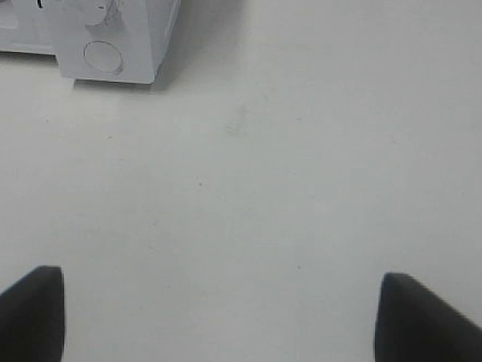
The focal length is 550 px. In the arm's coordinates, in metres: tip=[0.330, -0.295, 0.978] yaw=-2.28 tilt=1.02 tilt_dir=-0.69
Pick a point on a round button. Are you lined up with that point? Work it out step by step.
Round button: pixel (102, 55)
Spot straight below the gripper: below the picture
Offset right in the picture ≈ -0.111 m
Offset up in the picture ≈ 0.343 m
Picture right, in the arm's axes = (cos(yaw), sin(yaw)) = (cos(-2.28), sin(-2.28)) = (-0.651, -0.759)
Picture up, in the arm's axes = (-sin(yaw), cos(yaw)) = (0.759, -0.651)
Move = offset right · picture right + offset up · picture up = -0.111 · (-0.651, -0.759) + 0.343 · (0.759, -0.651) = (0.333, -0.139) m
New position = tip + move = (0.330, -0.295) + (0.333, -0.139) = (0.663, -0.434) m
Length of the move = √(0.333² + (-0.139)²) = 0.361 m
Lined up (within 0.02 m)? 0.361 ≥ 0.02, so no
